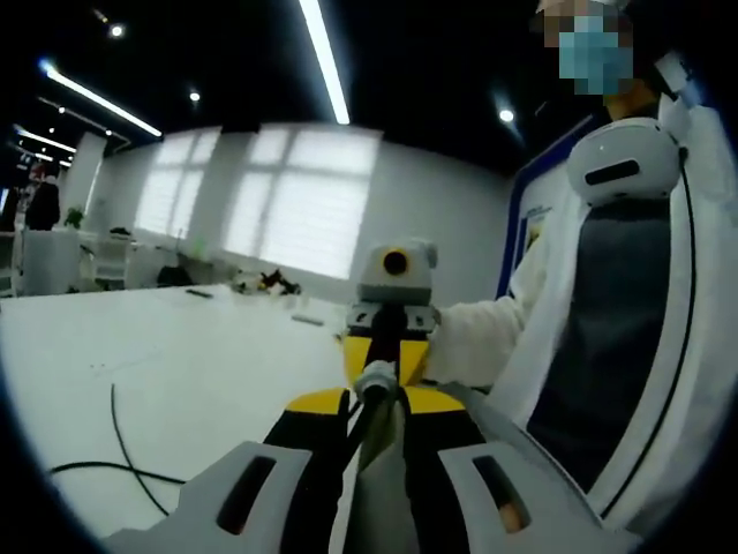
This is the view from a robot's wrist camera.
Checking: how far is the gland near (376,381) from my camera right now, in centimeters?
11.1
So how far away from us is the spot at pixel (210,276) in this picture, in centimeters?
215.7
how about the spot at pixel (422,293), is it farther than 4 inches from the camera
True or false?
True.
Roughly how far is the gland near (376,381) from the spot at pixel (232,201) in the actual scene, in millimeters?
3077
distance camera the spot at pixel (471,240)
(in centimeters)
250.3
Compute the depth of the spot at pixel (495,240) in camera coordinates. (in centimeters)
250.1
